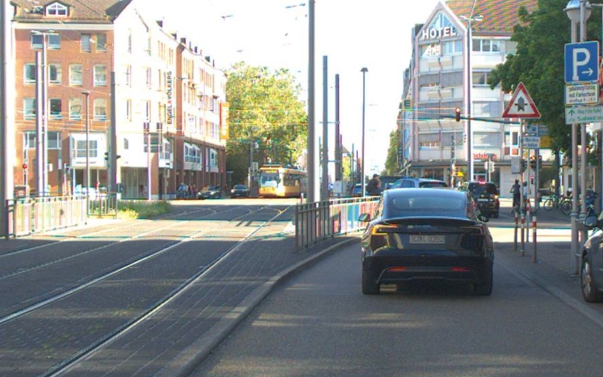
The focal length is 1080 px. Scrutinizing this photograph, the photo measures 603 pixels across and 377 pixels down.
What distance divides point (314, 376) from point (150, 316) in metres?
3.91

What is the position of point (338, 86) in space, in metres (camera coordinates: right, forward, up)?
(1.83, 52.75, 4.78)

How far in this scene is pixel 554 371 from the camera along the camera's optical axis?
8.81 m

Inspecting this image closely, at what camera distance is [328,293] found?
1519 cm

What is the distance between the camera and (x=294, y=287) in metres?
16.3

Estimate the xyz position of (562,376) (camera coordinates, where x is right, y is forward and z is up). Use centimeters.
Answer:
(213, 861, -146)

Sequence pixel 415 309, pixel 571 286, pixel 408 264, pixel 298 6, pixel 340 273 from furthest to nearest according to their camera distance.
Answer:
pixel 298 6 > pixel 340 273 > pixel 571 286 > pixel 408 264 > pixel 415 309

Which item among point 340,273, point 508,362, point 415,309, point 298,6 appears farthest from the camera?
point 298,6

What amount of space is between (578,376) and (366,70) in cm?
2380

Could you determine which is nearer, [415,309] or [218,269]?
[415,309]

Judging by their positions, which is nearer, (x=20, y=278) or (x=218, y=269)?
(x=20, y=278)

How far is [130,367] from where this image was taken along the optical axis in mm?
8813

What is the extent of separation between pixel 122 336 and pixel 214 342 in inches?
43.4

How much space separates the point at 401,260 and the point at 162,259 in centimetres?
829

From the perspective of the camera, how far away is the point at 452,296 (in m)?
14.7

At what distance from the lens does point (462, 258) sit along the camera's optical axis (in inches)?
552

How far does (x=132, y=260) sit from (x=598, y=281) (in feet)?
35.0

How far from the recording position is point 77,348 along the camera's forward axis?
10.1 meters

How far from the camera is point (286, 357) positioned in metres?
9.71

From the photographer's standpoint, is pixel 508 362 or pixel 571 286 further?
pixel 571 286

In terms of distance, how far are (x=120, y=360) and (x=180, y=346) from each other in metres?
0.82

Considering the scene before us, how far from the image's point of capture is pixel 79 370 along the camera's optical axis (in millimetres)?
8782

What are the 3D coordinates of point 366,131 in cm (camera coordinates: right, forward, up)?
(191, 3186, 161)
